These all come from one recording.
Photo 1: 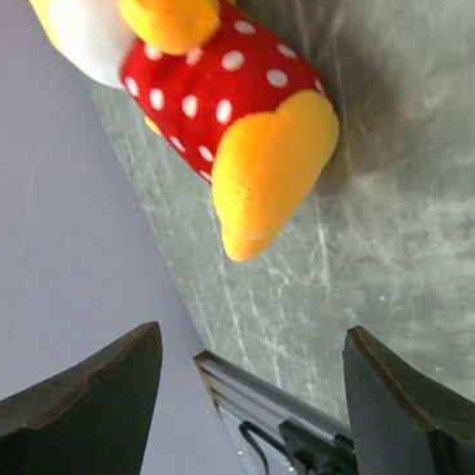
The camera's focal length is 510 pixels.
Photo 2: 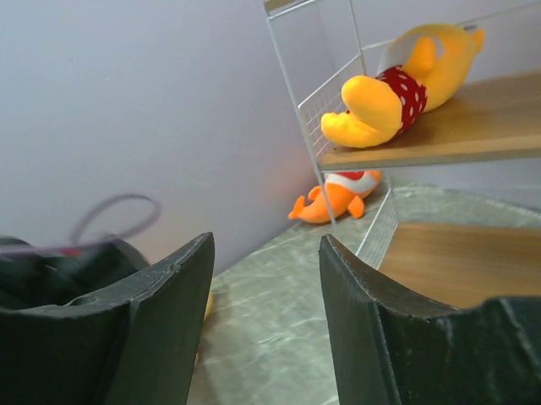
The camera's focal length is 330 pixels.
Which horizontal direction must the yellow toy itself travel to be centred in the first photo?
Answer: right
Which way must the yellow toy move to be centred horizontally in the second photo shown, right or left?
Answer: left
